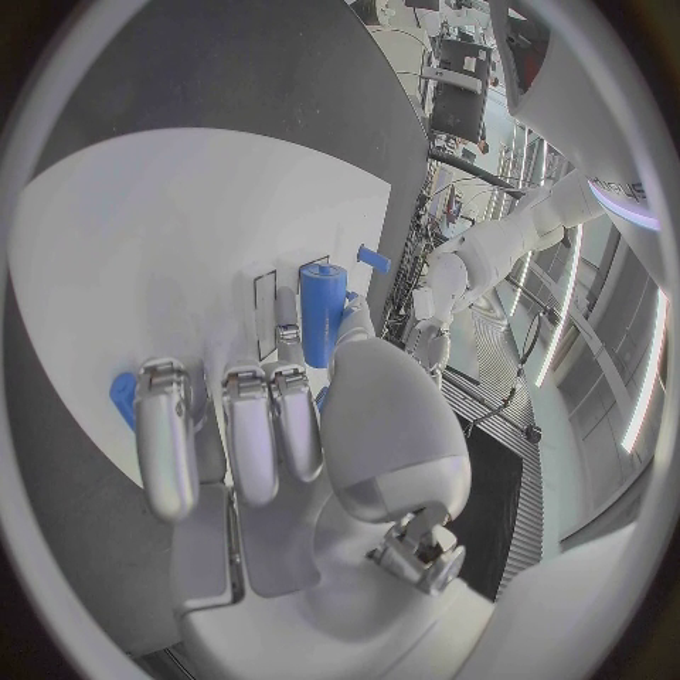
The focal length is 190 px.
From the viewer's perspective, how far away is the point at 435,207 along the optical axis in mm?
741

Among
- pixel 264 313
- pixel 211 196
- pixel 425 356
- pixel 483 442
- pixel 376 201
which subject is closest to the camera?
pixel 211 196

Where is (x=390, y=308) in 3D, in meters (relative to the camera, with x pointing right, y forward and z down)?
(0.243, 0.793, -0.107)

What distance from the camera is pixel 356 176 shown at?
0.597ft

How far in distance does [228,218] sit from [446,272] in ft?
1.125

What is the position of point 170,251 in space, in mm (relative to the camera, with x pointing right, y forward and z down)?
(-76, 67, -33)

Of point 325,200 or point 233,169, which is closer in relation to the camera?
point 233,169

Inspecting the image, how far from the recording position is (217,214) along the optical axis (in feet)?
0.267

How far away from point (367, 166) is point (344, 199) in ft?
0.209

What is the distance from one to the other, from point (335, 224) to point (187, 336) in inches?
6.06

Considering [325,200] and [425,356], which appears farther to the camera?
[425,356]

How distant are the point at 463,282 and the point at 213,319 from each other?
0.364 metres

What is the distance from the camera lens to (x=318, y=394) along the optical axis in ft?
1.047

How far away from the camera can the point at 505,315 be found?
2474 mm

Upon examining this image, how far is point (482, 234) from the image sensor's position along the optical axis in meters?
0.298

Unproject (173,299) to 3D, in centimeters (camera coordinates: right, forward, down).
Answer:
(-8.1, 7.6, -1.6)

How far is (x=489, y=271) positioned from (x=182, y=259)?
442 millimetres

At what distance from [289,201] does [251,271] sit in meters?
0.048

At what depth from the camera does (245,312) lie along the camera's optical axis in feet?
0.406

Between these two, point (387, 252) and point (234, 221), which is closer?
point (234, 221)

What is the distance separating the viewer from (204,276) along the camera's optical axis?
0.089m

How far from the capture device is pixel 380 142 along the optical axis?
0.198m

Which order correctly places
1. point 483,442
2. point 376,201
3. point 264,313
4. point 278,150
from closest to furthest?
point 278,150, point 264,313, point 376,201, point 483,442
